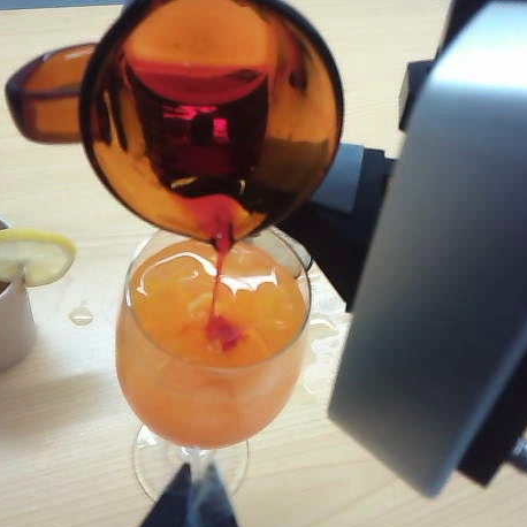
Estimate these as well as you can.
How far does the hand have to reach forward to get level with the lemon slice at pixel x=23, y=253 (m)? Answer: 0.192m
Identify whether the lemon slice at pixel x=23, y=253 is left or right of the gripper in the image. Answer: left
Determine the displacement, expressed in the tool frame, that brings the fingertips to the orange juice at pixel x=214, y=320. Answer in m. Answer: 0.003m left; 0.022m down; 0.086m forward
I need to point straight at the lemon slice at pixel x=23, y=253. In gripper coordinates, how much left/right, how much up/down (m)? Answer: 0.115m left; 0.049m down
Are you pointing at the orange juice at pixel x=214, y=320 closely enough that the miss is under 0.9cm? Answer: no
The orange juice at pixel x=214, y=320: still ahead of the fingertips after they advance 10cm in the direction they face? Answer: no
